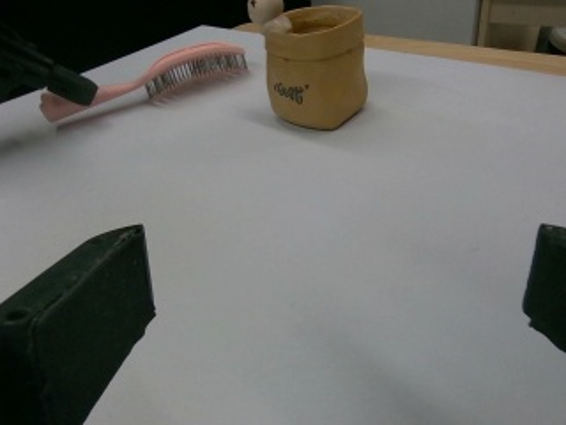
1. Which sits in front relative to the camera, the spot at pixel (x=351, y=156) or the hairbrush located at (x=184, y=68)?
the spot at pixel (x=351, y=156)
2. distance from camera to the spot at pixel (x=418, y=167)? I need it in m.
about 0.254 meters
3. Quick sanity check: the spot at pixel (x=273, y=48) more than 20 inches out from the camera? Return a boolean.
false
